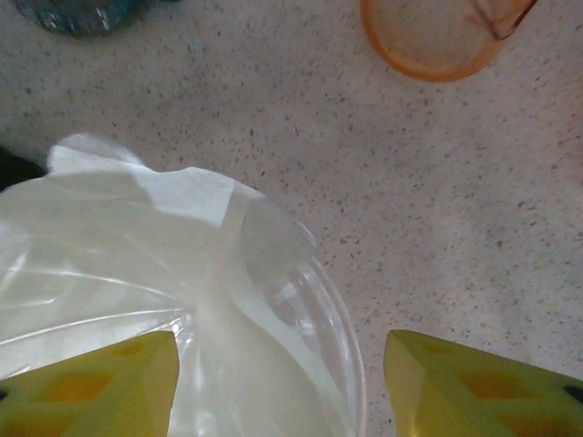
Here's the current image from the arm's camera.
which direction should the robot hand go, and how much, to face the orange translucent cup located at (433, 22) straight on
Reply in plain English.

The offset is 11.0cm right and 7.4cm up.

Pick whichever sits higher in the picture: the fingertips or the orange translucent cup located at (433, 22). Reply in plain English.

The orange translucent cup located at (433, 22) is higher in the picture.

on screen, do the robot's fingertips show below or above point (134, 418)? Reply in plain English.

In the picture, the robot's fingertips are above point (134, 418).

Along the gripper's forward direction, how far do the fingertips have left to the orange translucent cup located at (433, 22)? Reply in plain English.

The orange translucent cup located at (433, 22) is 22.9cm ahead.

